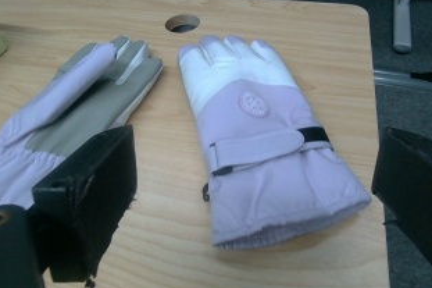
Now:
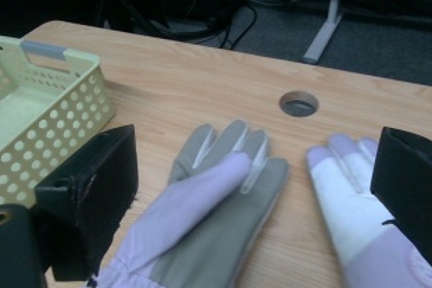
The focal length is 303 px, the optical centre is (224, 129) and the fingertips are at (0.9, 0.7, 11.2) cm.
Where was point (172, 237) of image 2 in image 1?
[44, 115]
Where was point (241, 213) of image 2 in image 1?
[113, 97]
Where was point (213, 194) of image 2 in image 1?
[79, 77]
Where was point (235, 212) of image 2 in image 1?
[108, 97]
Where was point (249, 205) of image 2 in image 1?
[121, 91]
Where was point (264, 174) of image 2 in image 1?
[138, 69]
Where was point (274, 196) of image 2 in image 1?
[146, 84]
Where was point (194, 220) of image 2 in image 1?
[63, 100]
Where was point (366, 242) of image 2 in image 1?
[211, 96]
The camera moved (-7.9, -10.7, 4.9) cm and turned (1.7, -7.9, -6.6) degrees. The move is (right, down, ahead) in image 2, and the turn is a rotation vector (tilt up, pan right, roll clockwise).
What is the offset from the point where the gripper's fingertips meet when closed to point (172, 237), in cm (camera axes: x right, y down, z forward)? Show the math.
Match in image 1: (44, 115)
Lens distortion: small
With the camera's turn undone = (44, 115) rotated by (-1.7, 7.9, 6.6) degrees = (99, 108)
Parallax in y = 108 - 237 = -129 px
Pixels from centre = 108 - 129 = -21 px
Depth = (focal length * move down - pixels from centre * move ahead) / parallax = (303 * (-10.7) - (-21) * 4.9) / (-129) = (-3242.1 - (-102.9)) / (-129) = -3139.2 / (-129) = 24.3 cm
Right of the camera = (x - centre x) * depth / focal length = (172 - 224) * 24.3 / 303 = -4.2 cm
Down from the camera = (y - centre y) * depth / focal length = (237 - 129) * 24.3 / 303 = 8.7 cm
Offset = (right, down, depth) - fingertips = (-4.2, 8.7, 24.3) - (0.9, 0.7, 11.2) = (-5.1, 8.0, 13.1) cm
Between the fingers? no
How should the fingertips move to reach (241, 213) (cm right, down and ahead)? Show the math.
Match in image 1: (113, 97)
Lens distortion: small
With the camera's turn undone = (113, 97) rotated by (-1.7, 7.9, 6.6) degrees = (162, 97)
Parallax in y = 97 - 213 = -116 px
Pixels from centre = 97 - 129 = -32 px
Depth = (focal length * move down - pixels from centre * move ahead) / parallax = (303 * (-10.7) - (-32) * 4.9) / (-116) = (-3242.1 - (-156.8)) / (-116) = -3085.3 / (-116) = 26.6 cm
Right of the camera = (x - centre x) * depth / focal length = (241 - 224) * 26.6 / 303 = 1.5 cm
Down from the camera = (y - centre y) * depth / focal length = (213 - 129) * 26.6 / 303 = 7.4 cm
Offset = (right, down, depth) - fingertips = (1.5, 7.4, 26.6) - (0.9, 0.7, 11.2) = (0.6, 6.7, 15.4) cm
Between the fingers? no
